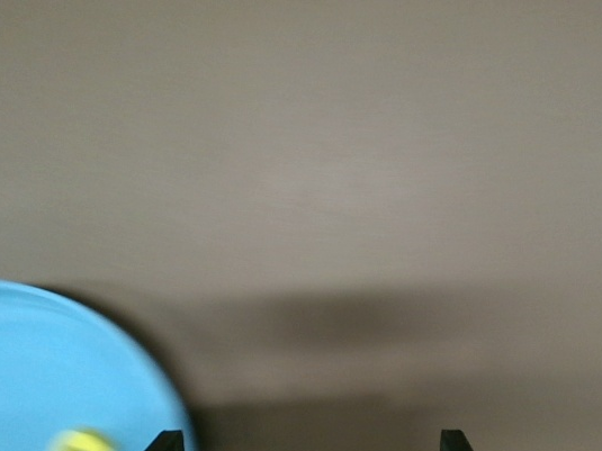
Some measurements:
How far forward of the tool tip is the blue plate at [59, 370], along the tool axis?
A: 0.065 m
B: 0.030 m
A
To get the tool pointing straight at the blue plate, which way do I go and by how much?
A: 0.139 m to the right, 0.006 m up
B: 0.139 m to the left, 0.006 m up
B
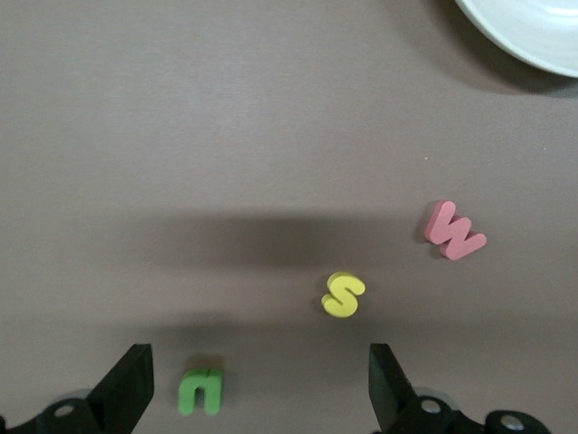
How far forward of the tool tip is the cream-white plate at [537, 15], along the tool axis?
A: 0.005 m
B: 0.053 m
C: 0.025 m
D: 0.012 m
B
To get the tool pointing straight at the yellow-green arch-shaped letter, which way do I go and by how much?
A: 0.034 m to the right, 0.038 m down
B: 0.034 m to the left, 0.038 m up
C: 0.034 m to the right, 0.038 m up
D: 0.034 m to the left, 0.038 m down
D
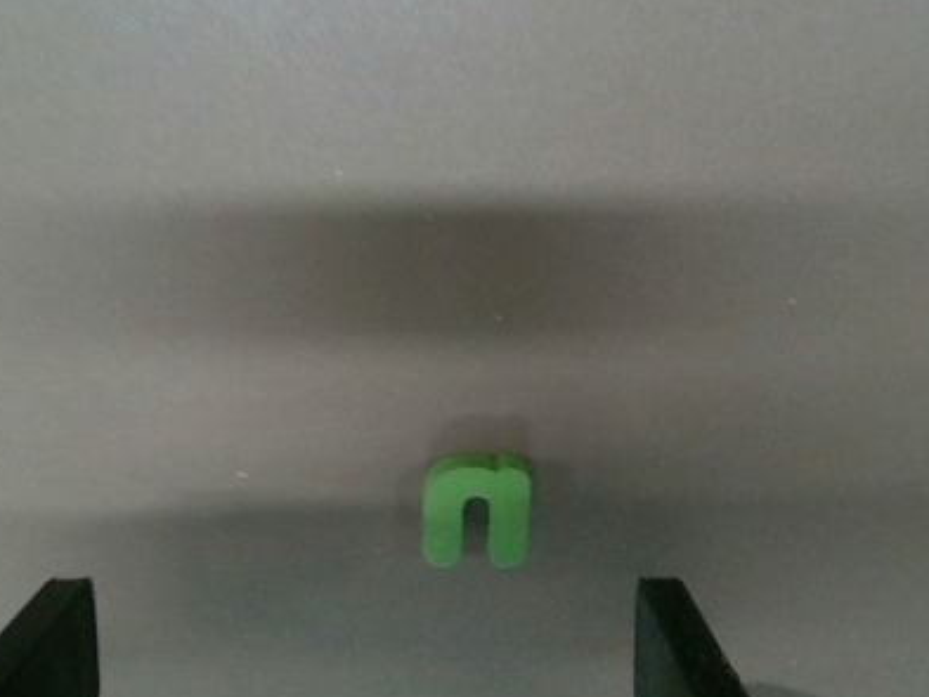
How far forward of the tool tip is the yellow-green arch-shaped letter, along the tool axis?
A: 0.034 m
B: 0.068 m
A
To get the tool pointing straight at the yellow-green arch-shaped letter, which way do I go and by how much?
0.018 m to the right, 0.010 m up
